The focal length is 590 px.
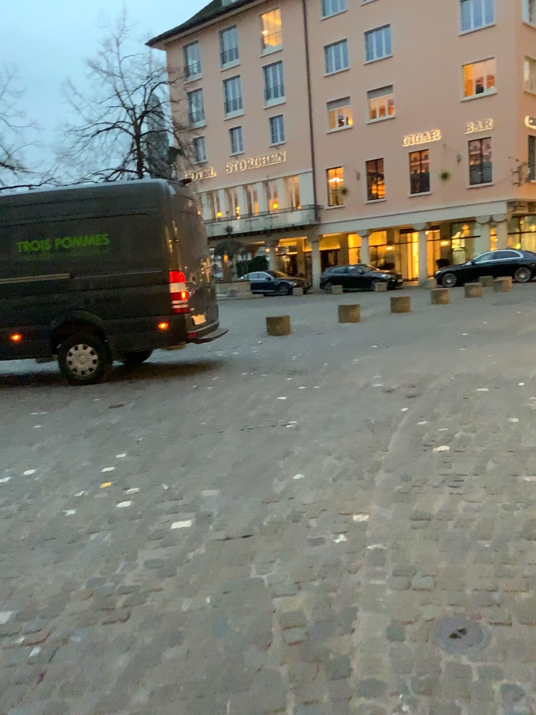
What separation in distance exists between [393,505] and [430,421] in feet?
5.56

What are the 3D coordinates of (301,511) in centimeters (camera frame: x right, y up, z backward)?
(19, -90, -329)

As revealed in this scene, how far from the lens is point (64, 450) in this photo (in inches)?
191

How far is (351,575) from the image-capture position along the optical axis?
2.55m

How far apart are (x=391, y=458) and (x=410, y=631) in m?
1.97

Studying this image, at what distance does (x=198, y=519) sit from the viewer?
10.8ft

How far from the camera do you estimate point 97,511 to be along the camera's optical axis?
3.55 metres

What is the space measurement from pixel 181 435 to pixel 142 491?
1216mm

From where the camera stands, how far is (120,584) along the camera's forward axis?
8.73ft

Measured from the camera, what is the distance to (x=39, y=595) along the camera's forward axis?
8.64 ft

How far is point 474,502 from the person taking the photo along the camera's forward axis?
320 cm

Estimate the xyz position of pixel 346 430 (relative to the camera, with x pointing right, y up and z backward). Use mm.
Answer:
(641, -650, -4781)

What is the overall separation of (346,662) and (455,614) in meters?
0.49

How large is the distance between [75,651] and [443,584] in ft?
4.79

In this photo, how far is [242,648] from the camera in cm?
212

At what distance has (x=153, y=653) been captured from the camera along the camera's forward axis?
2135 mm

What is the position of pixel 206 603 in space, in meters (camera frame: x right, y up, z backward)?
(-0.25, -1.04, -2.44)
